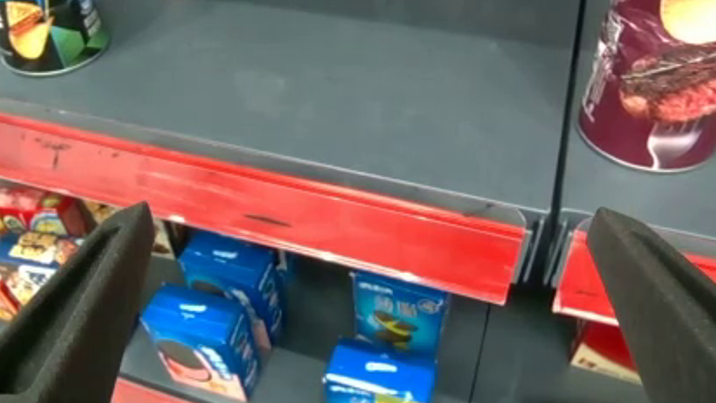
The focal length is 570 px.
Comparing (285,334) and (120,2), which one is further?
(285,334)

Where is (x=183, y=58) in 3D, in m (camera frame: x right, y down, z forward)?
(-0.112, -0.091, 0.366)

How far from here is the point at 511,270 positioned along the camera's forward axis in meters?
0.277

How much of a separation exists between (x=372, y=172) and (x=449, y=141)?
4.8 centimetres

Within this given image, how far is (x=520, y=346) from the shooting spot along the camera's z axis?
662 mm

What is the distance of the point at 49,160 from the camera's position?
1.092 feet

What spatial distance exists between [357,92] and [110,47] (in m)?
0.169

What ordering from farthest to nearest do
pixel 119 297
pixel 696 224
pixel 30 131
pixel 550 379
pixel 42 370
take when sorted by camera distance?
pixel 550 379
pixel 30 131
pixel 696 224
pixel 119 297
pixel 42 370

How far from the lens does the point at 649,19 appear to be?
24.4cm

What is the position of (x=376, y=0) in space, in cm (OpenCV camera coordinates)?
(1.2, -14.1, 41.3)

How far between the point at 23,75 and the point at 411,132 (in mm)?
243

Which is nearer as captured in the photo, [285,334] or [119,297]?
[119,297]

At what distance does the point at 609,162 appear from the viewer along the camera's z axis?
0.959ft

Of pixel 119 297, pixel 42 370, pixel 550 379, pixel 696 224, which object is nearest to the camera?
pixel 42 370

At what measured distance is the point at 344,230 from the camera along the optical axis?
0.296 metres

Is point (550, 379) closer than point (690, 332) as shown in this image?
No

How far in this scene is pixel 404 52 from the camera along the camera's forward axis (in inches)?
14.68

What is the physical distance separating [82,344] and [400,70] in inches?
11.88

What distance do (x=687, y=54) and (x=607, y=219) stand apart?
161 millimetres

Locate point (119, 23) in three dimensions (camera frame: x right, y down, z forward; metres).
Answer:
(-0.165, -0.122, 0.394)

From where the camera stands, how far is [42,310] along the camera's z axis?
88 mm

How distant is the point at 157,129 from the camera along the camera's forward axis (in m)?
0.320

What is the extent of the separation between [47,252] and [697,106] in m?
0.574
